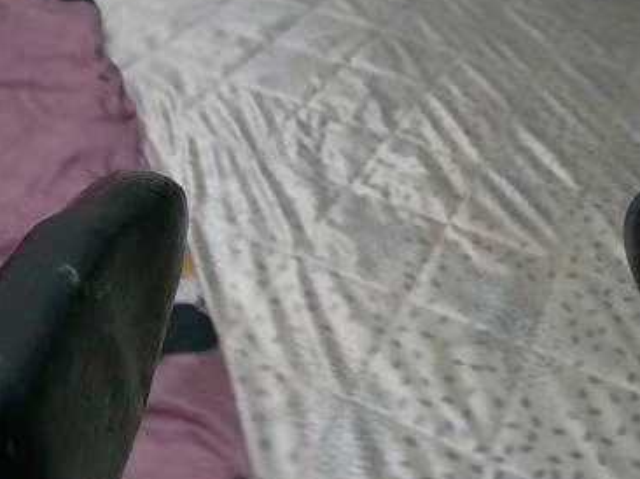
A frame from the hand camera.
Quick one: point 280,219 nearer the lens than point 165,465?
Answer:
no
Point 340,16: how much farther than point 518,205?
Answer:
22.7 cm
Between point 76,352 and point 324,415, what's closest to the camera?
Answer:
point 76,352
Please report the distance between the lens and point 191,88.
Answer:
71.4 cm
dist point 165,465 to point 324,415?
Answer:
10.7 cm
